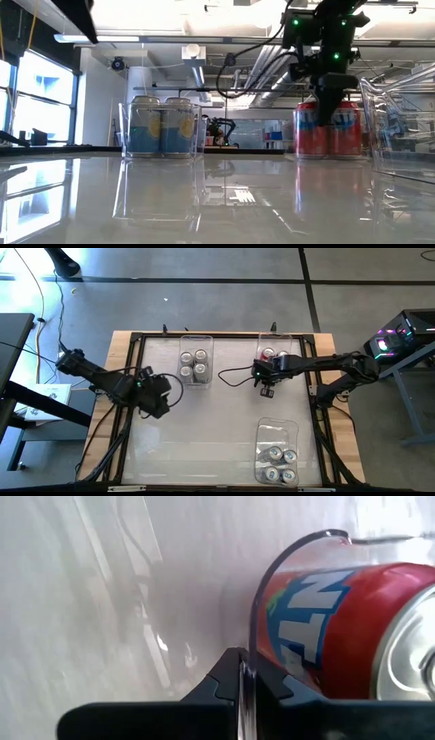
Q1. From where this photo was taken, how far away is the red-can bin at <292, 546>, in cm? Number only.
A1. 18.3

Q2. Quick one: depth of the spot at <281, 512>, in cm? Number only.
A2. 17.6

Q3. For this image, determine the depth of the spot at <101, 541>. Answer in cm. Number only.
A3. 15.3

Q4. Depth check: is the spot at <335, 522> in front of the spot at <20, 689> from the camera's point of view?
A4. no

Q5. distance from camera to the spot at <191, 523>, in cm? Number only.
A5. 16.4

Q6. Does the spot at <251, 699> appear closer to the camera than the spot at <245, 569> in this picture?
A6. yes

